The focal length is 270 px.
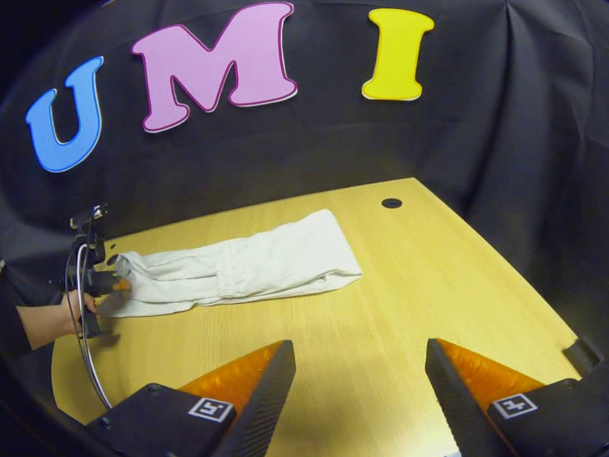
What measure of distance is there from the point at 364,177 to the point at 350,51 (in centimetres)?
40.6

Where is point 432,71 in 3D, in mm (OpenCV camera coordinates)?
(293, -459, 480)

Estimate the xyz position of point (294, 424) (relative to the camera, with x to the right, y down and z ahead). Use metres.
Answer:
(-0.033, 0.292, 0.249)

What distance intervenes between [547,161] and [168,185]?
1.05 m

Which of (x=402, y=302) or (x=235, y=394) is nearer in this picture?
(x=235, y=394)

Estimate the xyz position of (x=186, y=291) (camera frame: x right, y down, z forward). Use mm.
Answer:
(-254, 143, 490)

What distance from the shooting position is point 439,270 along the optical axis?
17.13 inches

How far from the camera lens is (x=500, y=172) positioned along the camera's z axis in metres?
0.61

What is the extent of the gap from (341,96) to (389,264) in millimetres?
442

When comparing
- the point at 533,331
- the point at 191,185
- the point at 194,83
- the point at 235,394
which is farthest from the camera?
the point at 191,185

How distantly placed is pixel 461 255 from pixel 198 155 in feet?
2.15

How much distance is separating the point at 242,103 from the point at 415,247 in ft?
1.71

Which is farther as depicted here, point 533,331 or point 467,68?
point 467,68

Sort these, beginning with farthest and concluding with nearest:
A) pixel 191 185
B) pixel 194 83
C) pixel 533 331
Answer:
1. pixel 191 185
2. pixel 194 83
3. pixel 533 331

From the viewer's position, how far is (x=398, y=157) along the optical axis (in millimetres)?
686

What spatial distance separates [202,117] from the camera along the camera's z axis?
0.51 metres

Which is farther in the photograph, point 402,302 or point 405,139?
point 405,139

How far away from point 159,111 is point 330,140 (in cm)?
43.5

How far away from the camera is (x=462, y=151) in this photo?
65.3cm

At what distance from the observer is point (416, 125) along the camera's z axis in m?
0.61

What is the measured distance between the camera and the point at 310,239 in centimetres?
51.9

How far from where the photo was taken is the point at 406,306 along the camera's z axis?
386mm

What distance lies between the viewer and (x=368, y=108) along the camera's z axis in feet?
1.83
